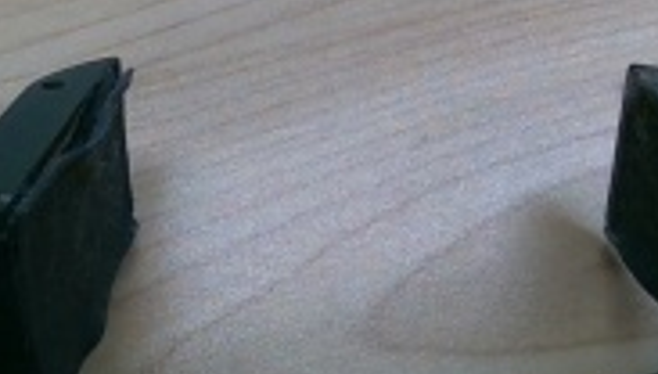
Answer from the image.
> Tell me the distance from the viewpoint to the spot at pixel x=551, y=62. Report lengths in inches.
4.7 inches.
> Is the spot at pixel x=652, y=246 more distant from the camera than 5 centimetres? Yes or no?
Yes.
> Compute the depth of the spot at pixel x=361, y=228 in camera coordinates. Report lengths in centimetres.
10.6 centimetres.
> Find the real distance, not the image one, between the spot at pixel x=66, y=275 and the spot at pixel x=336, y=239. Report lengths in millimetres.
42 millimetres.
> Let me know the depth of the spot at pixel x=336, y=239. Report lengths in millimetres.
105 millimetres.
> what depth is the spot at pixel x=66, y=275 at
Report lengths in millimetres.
72 millimetres.
